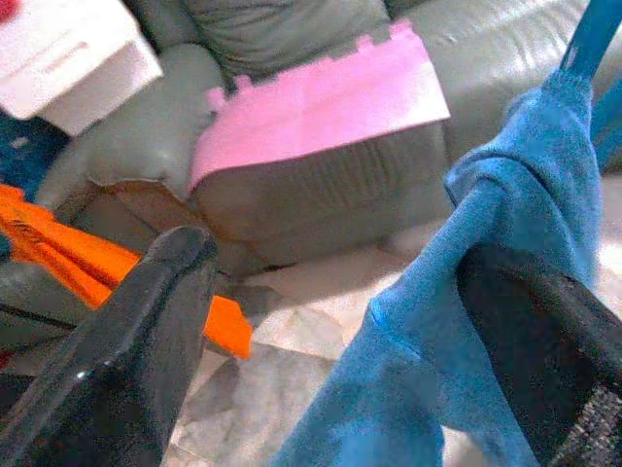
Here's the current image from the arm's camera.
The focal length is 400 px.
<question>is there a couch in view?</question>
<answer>Yes, there is.</answer>
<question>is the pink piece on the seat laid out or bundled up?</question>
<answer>It's laid out mostly flat over the seat, with its front end hanging over the edge.</answer>
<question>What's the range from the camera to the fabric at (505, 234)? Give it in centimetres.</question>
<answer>10.2</answer>
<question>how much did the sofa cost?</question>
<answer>I can't tell the sofa's price from a photo.</answer>
